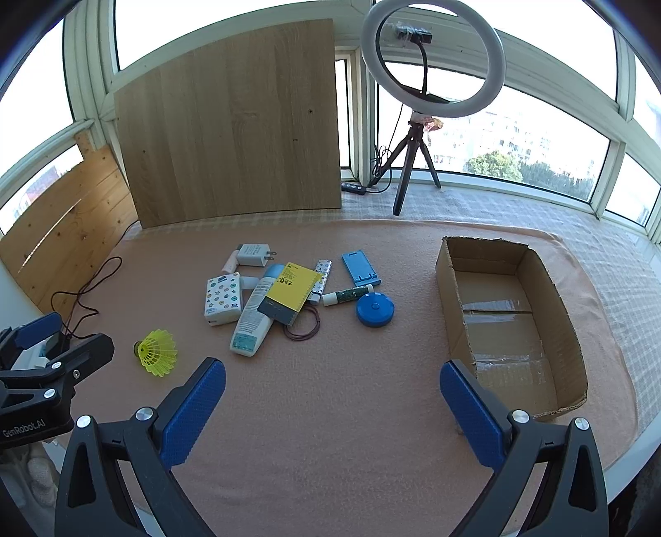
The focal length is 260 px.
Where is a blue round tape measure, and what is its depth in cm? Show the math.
Position in the image: (375, 310)
Opposite edges: (355, 309), (394, 309)
Apparent size = 394 - 355 = 39 px
Actual size ≈ 5.0 cm
Depth = focal length * actual size / apparent size = 260 * 5.0 / 39 = 33.3 cm
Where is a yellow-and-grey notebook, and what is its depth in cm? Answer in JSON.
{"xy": [287, 292], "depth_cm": 33.9}
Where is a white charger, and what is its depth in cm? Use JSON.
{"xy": [253, 255], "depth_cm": 39.6}
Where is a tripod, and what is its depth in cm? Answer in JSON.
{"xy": [414, 135], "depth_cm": 42.7}
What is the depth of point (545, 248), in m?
0.403
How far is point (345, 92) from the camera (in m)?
0.464
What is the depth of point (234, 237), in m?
0.473
